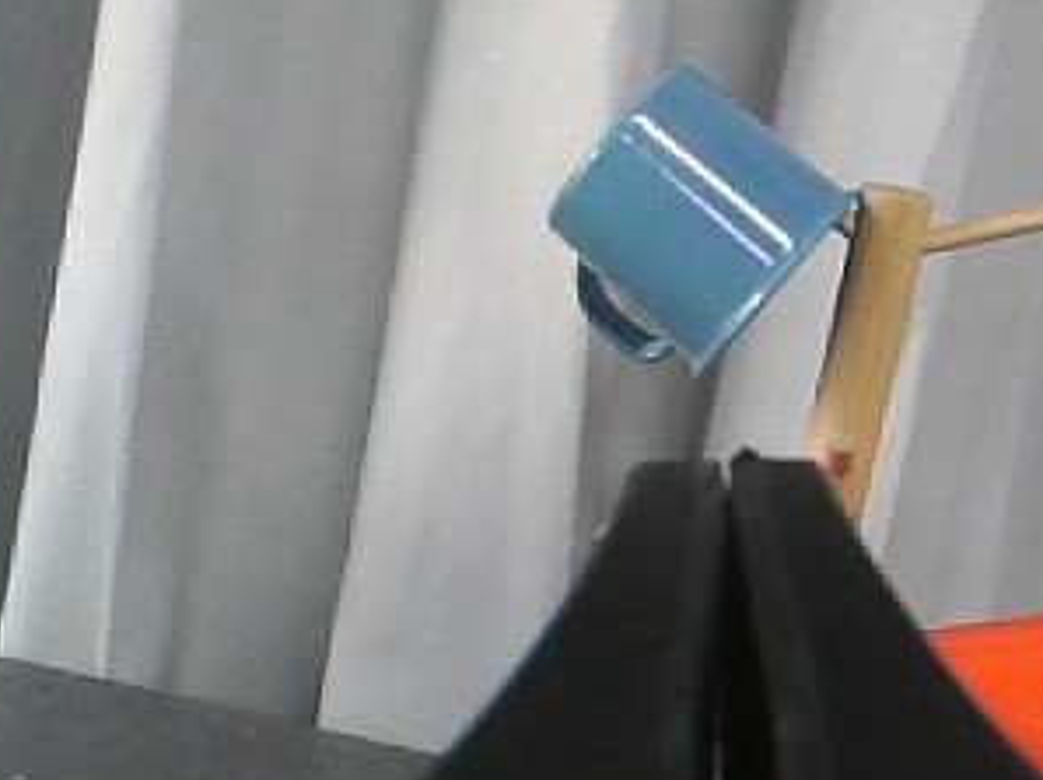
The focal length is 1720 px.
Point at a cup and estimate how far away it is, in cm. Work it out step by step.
Location: (687, 211)
Edges: (595, 143), (767, 298)
Size in the image = sqrt((767 - 595)^2 + (298 - 143)^2) = 232 px
Physical size ≈ 6.8 cm
Depth = focal length * physical size / size in the image = 1720 * 6.8 / 232 = 50.4 cm
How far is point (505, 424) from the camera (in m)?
0.68
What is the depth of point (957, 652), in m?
0.52
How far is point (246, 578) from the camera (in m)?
0.72
